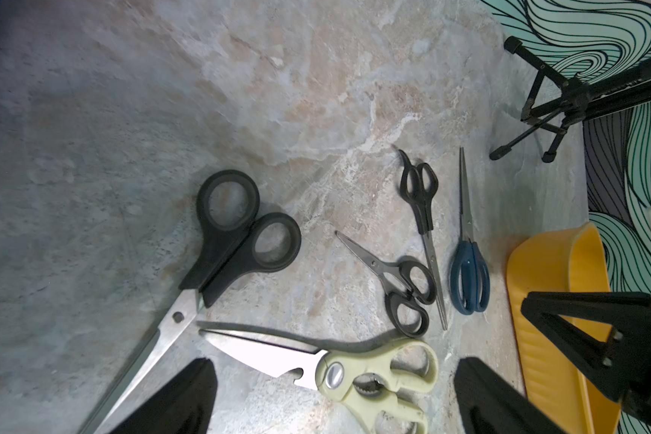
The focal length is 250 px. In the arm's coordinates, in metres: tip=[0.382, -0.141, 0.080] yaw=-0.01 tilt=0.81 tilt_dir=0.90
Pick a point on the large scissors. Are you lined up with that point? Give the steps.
Large scissors: at (228, 259)
Going straight down, the gripper lands at: (270, 330)
Offset right in the picture ≈ -0.027 m
Offset up in the picture ≈ 0.040 m
Picture right, in the arm's axes = (cos(yaw), sin(yaw)) = (cos(-0.01), sin(-0.01)) = (1.000, -0.010)
Picture up, in the arm's axes = (-sin(yaw), cos(yaw)) = (0.010, 1.000)
Move = offset right × picture right + offset up × picture up = -0.027 × (1.000, -0.010) + 0.040 × (0.010, 1.000) = (-0.027, 0.040) m
New position = tip + move = (0.382, -0.141) + (-0.027, 0.040) = (0.355, -0.101) m
Length of the move = √((-0.027)² + 0.040²) = 0.048 m
Lined up (within 0.02 m)? 0.048 ≥ 0.02, so no
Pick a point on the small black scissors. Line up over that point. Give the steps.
Small black scissors: at (399, 298)
Going straight down, the gripper lands at: (270, 330)
Offset right in the picture ≈ 0.107 m
Offset up in the picture ≈ 0.011 m
Picture right, in the arm's axes = (cos(yaw), sin(yaw)) = (cos(-0.01), sin(-0.01)) = (1.000, -0.010)
Picture up, in the arm's axes = (-sin(yaw), cos(yaw)) = (0.010, 1.000)
Move = offset right × picture right + offset up × picture up = 0.107 × (1.000, -0.010) + 0.011 × (0.010, 1.000) = (0.107, 0.010) m
New position = tip + move = (0.382, -0.141) + (0.107, 0.010) = (0.489, -0.131) m
Length of the move = √(0.107² + 0.010²) = 0.107 m
Lined up already (within 0.02 m)? 0.107 ≥ 0.02, so no
